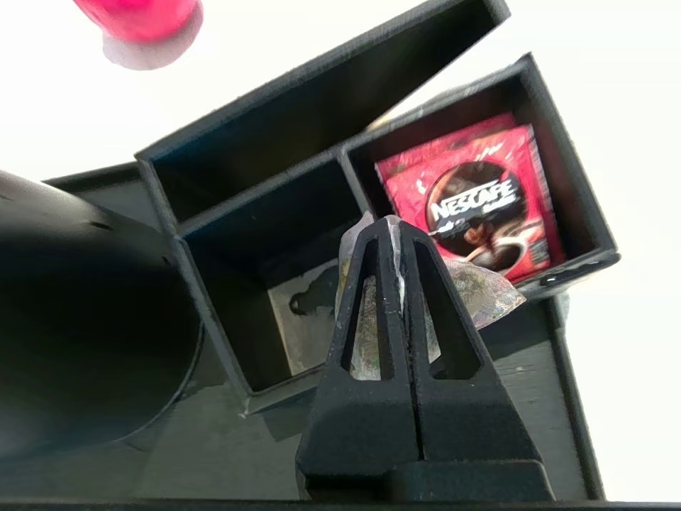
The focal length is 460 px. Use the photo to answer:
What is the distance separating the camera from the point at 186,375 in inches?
10.51

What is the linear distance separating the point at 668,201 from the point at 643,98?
6.3cm

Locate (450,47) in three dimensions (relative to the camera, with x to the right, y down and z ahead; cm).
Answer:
(4.8, -9.0, 19.9)

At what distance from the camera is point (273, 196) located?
0.198 meters

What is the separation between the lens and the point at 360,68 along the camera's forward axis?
0.195 meters

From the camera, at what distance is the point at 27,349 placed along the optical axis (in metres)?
0.159

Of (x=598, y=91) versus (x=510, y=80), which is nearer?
(x=510, y=80)

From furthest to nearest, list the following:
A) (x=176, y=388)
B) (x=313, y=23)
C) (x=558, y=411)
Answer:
1. (x=313, y=23)
2. (x=176, y=388)
3. (x=558, y=411)

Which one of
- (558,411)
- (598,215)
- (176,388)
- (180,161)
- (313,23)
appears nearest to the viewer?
(598,215)

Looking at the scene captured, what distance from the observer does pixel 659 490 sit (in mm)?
221

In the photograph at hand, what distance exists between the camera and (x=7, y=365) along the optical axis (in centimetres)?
15.4

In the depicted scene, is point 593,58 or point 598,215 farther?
point 593,58

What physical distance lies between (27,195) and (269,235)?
0.330 ft

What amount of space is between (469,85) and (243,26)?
199 mm

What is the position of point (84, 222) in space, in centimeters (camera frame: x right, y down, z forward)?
(-10.7, -1.4, 19.4)

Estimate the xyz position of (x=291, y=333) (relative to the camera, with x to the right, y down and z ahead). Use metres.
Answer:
(-0.026, 0.043, 0.251)

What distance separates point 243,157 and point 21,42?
25.3 cm

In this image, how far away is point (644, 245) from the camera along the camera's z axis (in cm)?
24.5

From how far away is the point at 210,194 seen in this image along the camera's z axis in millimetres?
227

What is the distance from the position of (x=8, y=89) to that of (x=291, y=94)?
0.873 ft

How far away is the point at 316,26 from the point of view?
1.001 feet

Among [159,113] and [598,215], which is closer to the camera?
[598,215]

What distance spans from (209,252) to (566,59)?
9.29 inches
